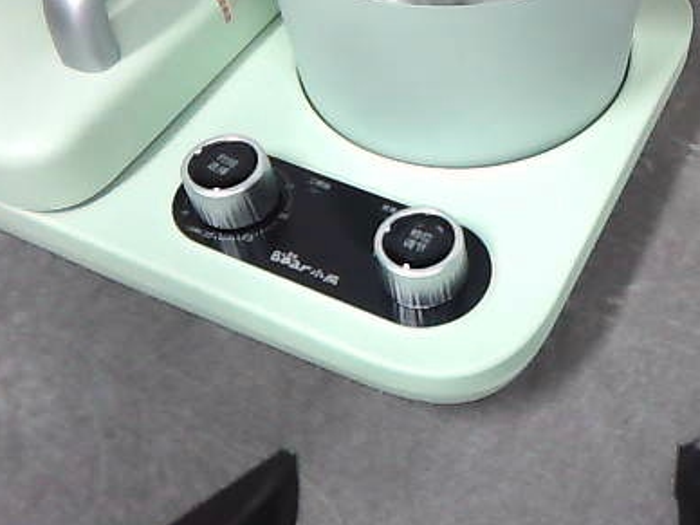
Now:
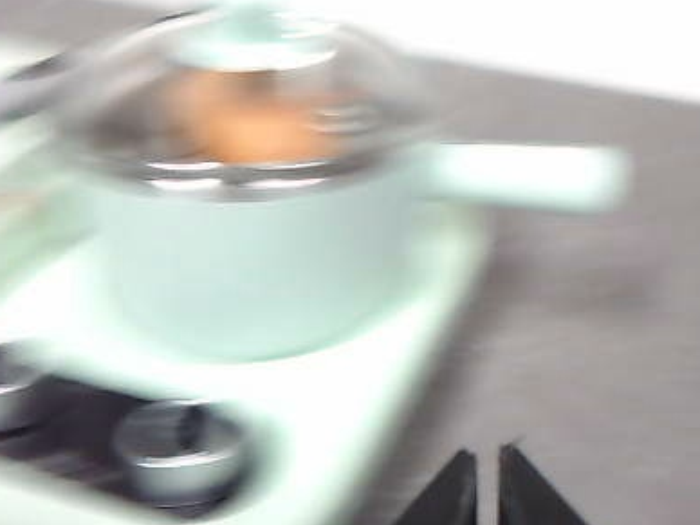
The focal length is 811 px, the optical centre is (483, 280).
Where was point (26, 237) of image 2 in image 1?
[234, 27]
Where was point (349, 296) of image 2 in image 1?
[555, 103]
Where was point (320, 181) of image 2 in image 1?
out of view
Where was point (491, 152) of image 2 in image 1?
out of view
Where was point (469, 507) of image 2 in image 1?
on the gripper
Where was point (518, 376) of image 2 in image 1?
out of view
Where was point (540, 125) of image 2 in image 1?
out of view
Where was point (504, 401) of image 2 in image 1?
out of view
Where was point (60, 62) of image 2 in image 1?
out of view
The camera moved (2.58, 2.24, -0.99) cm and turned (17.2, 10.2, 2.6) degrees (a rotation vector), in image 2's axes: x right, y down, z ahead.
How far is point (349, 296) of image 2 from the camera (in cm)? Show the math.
Same point in image 1: (555, 103)
Lens distortion: small
With the camera's turn undone = (555, 103) rotated by (-17.2, -10.2, -2.6) degrees = (407, 350)
Disparity in x = 407 − 349 = 58 px
Pixels from centre = 407 − 483 = -76 px
Depth = (focal length × move right − pixels from centre × move ahead) ÷ disparity = (811 × 2.58 − (-76) × (-0.99)) ÷ 58 = (2092.38 − 75.24) ÷ 58 = 2017.14 ÷ 58 = 34.8 cm
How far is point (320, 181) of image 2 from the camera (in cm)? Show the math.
Same point in image 1: out of view, so can't triangulate
Depth by eye ≈ 30.2 cm
